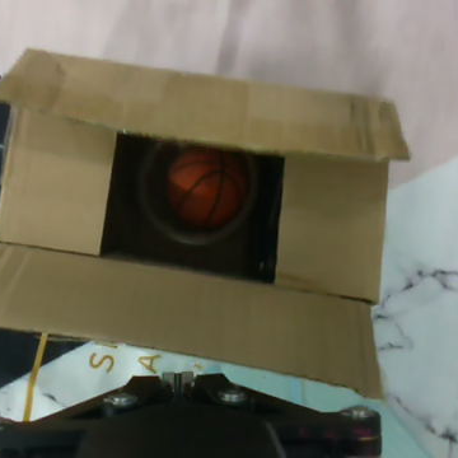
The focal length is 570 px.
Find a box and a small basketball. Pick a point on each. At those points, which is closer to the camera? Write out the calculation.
Box: pixel (281, 322), depth ≈ 30.3 cm
Small basketball: pixel (208, 173), depth ≈ 39.1 cm
Depths: 30.3 < 39.1
Closer to the camera: box
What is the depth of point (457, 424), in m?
0.436
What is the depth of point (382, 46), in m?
0.450
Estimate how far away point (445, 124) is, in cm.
44.6
